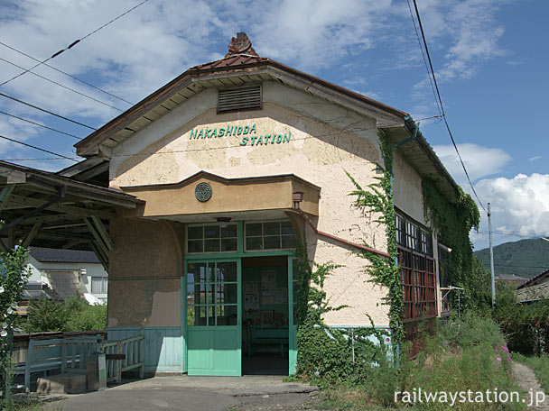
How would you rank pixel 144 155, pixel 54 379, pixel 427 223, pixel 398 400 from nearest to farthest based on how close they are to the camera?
pixel 398 400, pixel 54 379, pixel 144 155, pixel 427 223

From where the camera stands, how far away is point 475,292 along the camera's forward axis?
20.7m

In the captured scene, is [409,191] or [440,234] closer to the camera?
[409,191]

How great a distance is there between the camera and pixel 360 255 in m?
10.4

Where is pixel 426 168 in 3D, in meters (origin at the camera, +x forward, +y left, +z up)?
(13.78, -3.74, 0.90)

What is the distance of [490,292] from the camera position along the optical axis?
2230 centimetres

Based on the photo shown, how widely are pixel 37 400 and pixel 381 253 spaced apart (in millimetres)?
6294

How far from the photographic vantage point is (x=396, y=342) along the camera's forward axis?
10.1 m

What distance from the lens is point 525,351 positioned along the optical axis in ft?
50.4

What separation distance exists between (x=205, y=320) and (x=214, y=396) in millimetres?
2452

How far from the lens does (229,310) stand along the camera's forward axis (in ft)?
38.4

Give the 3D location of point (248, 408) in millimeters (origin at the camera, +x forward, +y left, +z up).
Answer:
(8719, 400, -3164)

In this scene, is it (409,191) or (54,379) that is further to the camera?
(409,191)

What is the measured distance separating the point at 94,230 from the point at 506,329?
36.7 feet

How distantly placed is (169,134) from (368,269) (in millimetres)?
5116

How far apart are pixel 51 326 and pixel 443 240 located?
1409 centimetres

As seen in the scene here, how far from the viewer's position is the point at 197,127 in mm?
11898

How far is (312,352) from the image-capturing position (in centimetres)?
1042

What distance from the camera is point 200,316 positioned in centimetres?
1174

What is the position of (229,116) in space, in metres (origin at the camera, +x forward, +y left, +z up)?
(11.70, 0.93, 1.85)

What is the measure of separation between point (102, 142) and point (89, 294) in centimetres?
2966

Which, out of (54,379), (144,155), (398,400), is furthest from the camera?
(144,155)
